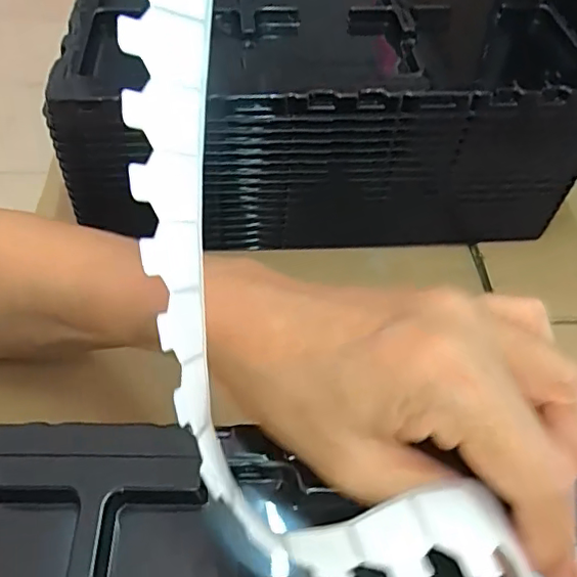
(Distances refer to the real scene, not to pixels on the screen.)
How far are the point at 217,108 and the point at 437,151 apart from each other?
0.138m

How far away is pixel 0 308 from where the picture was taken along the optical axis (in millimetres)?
277

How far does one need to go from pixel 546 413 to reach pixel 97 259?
0.188 metres

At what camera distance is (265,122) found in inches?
12.70

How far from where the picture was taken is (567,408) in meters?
0.201

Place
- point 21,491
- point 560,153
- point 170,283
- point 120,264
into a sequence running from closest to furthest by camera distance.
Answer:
point 170,283 → point 21,491 → point 120,264 → point 560,153

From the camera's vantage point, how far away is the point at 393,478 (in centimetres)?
18.9

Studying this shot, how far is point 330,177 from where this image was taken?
1.187ft

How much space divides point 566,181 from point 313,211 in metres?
0.166

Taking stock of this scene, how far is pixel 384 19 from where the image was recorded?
0.388 metres

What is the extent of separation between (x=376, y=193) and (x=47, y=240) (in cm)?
20.7

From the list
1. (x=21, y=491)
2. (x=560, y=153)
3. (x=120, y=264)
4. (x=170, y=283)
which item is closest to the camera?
(x=170, y=283)

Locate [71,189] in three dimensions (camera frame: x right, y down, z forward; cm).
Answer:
(-13.6, -6.2, 35.1)

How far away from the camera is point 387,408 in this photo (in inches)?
6.88

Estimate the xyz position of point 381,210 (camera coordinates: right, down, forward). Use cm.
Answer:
(6.2, -5.4, 39.1)

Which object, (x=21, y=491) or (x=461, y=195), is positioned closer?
(x=21, y=491)

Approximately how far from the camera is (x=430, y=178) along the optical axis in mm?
374

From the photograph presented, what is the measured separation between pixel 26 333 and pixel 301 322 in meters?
0.156

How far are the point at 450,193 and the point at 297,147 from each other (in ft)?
0.376

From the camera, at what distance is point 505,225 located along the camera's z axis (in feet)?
1.359

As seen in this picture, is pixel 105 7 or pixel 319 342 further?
pixel 105 7

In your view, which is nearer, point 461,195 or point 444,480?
point 444,480

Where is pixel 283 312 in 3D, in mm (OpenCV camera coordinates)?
(-2, 8, 202)
